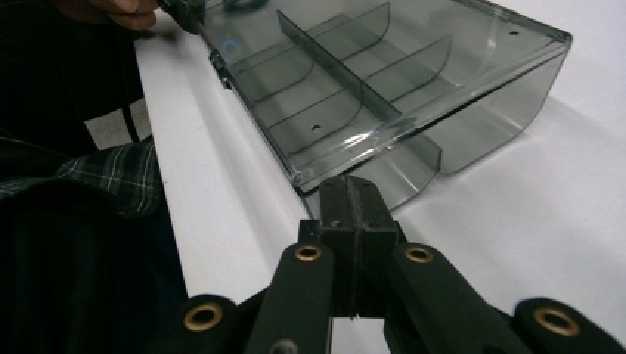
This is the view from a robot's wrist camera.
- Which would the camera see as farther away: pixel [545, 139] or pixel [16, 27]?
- Pixel [16, 27]
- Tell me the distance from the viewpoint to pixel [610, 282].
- 5 inches
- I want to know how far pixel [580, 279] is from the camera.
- 5 inches
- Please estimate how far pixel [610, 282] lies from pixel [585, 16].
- 7 inches
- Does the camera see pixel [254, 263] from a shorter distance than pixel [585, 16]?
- Yes
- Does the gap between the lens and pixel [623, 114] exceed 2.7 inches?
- Yes
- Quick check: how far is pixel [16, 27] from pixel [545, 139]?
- 18 inches
